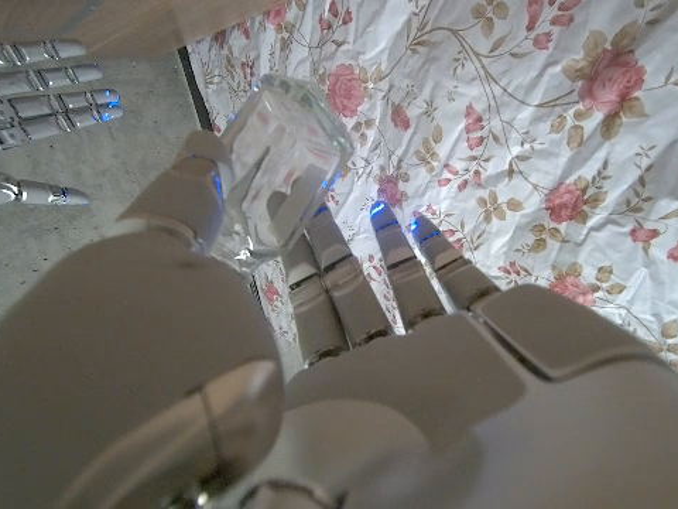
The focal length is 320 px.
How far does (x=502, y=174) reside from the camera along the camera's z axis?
0.417 meters

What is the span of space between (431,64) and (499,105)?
0.112 m

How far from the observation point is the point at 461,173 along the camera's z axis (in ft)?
1.506

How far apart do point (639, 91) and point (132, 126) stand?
0.994m

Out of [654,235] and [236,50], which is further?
[236,50]

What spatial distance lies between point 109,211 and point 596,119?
992 millimetres

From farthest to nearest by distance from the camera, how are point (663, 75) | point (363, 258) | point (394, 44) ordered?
point (363, 258) → point (394, 44) → point (663, 75)

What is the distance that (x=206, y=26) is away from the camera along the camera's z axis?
0.636 m

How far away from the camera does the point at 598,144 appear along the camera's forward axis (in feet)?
1.076

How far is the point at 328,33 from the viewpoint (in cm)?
52.9

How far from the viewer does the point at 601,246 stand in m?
0.350

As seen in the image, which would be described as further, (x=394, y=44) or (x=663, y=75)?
(x=394, y=44)

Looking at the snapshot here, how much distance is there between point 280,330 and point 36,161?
71.0 centimetres

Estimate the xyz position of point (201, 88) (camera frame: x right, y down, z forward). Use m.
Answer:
(-0.337, -0.380, 0.835)

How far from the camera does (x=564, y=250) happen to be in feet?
1.255

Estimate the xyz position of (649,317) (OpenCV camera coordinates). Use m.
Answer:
(0.378, 0.070, 0.348)

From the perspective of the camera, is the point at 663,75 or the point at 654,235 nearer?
the point at 663,75

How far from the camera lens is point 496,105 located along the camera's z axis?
39.2 centimetres

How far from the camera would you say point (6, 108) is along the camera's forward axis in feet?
1.152

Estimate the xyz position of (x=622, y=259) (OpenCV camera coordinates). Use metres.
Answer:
(0.335, 0.005, 0.341)

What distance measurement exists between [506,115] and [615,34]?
118mm

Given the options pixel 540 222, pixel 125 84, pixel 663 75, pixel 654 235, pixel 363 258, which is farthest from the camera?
pixel 125 84

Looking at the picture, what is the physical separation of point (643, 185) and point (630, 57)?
0.121 metres
